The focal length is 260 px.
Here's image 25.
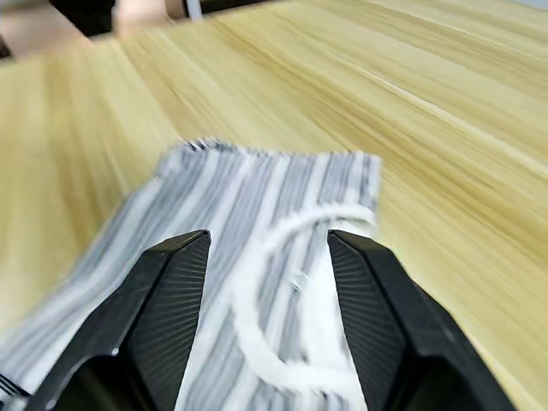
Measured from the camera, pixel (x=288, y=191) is 26 centimeters away.
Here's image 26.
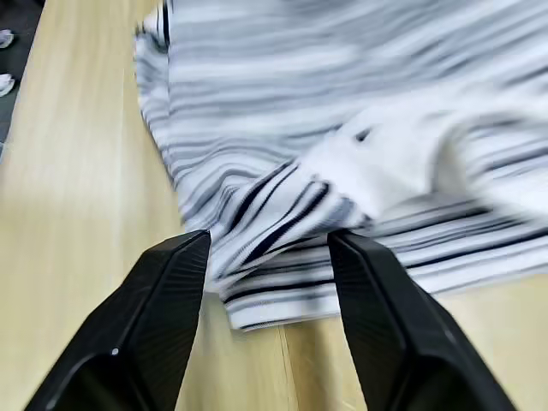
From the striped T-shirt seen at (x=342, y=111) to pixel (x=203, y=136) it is 8 centimeters.
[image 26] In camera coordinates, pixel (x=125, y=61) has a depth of 20 centimeters.
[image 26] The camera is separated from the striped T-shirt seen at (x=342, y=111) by 14 centimeters.
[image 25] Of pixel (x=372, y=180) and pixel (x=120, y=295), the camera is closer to pixel (x=120, y=295).
